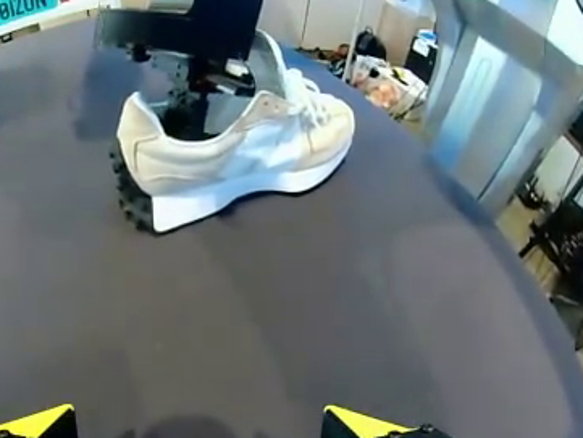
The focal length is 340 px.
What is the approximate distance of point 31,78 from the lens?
0.50 meters

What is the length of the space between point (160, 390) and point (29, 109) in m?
0.50

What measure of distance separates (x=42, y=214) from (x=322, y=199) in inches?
11.80

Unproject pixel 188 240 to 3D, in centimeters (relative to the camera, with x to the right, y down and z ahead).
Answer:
(-9.4, 1.8, 30.1)

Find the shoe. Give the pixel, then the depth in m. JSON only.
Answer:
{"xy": [244, 147], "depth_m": 0.291}

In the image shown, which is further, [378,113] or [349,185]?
[378,113]

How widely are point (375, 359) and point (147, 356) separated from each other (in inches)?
7.27

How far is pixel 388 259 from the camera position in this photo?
0.34 metres

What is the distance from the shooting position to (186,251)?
292 millimetres

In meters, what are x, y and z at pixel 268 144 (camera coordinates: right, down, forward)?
(-0.019, -0.069, 0.312)

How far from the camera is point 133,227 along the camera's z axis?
0.975 feet

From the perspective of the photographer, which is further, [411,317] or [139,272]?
[411,317]

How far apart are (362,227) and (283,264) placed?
107 millimetres

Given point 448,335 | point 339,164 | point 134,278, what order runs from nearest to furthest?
point 134,278
point 448,335
point 339,164

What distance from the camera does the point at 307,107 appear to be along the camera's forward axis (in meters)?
0.33

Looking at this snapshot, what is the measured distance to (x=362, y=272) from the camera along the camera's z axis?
322 millimetres

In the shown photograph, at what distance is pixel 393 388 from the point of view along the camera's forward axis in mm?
250

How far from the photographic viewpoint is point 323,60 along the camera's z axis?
2.76 metres
